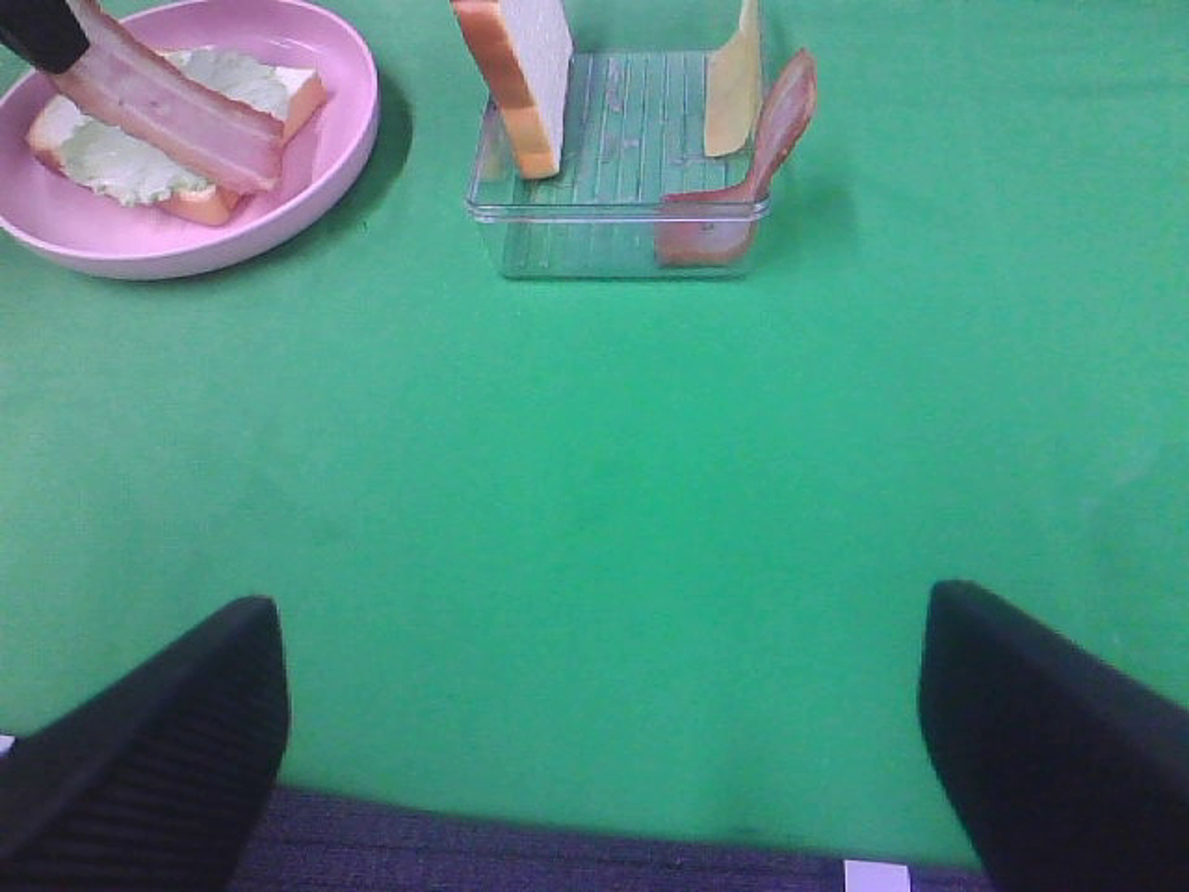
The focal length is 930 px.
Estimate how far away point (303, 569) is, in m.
0.363
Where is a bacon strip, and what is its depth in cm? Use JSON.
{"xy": [117, 82], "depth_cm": 40.6}
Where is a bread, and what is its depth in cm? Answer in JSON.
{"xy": [517, 38], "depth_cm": 41.9}
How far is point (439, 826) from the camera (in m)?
0.304
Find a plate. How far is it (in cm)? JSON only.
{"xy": [77, 227], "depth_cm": 46.8}
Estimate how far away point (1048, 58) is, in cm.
49.3
